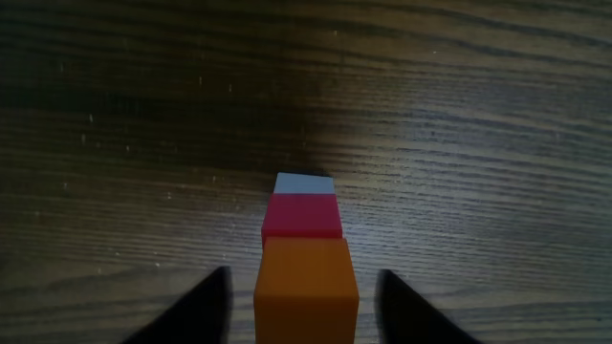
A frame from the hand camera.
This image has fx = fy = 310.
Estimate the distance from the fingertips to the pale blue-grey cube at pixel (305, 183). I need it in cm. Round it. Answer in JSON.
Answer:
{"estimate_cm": 5}
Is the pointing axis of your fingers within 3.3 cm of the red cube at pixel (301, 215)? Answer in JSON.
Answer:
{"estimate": true}
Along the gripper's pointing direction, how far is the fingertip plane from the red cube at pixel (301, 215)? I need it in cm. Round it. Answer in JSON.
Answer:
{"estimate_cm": 2}
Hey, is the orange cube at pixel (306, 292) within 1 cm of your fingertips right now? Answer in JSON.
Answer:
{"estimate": false}
